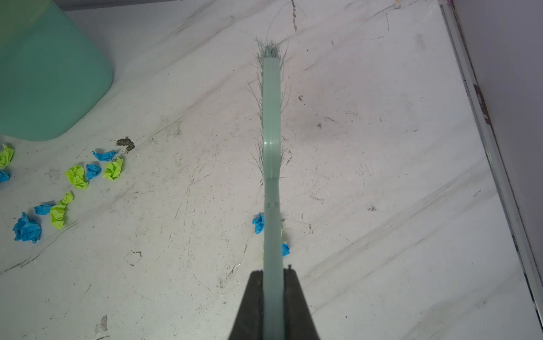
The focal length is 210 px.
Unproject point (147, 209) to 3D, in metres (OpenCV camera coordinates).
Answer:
(-0.192, 0.056, 0.322)

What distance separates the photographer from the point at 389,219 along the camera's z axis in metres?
0.311

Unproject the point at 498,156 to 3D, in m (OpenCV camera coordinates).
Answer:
(0.399, -0.022, 0.363)

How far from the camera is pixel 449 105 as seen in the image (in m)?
0.344

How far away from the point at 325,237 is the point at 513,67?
0.414 metres

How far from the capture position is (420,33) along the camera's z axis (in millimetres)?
371

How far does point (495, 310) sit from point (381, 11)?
477mm

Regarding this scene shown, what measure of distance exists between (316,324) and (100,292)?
307 mm

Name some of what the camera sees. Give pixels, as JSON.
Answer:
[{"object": "pale green brush", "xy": [272, 112]}, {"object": "smaller scrap group", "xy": [258, 223]}]

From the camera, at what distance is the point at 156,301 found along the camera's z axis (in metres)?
0.297

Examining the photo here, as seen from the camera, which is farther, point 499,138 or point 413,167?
point 499,138

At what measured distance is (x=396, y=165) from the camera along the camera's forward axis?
326 millimetres

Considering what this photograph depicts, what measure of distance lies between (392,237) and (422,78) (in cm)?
26.0

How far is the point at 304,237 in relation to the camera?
309 mm

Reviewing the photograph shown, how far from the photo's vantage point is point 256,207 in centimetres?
31.8

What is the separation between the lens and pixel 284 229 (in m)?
0.311

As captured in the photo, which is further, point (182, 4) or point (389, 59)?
point (182, 4)

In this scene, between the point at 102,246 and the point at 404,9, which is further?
the point at 404,9
